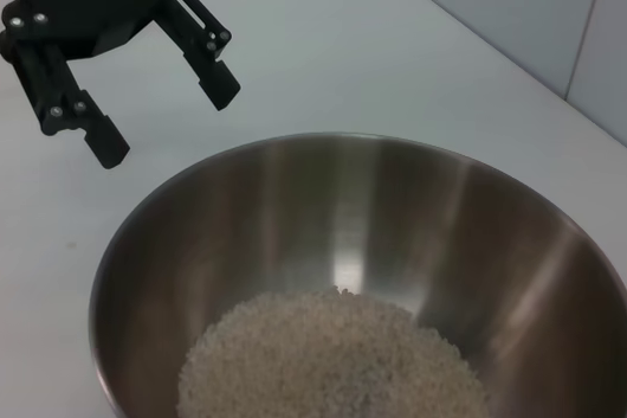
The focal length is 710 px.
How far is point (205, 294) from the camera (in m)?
0.371
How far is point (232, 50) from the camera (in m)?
0.660
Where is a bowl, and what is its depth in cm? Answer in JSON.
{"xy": [380, 199], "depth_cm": 39.9}
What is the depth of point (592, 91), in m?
0.578
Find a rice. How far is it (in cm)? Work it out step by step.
Position in the image: (333, 359)
Opposite edges: (187, 355), (460, 355)
Size in the image = 460 - 187 = 273 px
True size ~ 13.6 cm
Depth = focal length * true size / size in the image = 710 * 13.6 / 273 = 35.4 cm
